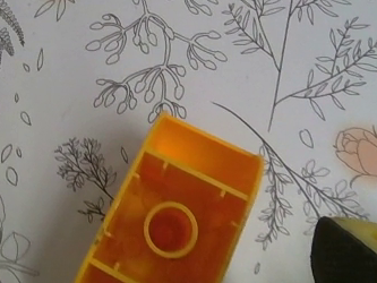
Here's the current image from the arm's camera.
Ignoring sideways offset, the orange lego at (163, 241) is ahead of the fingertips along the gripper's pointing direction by 1.4 cm.
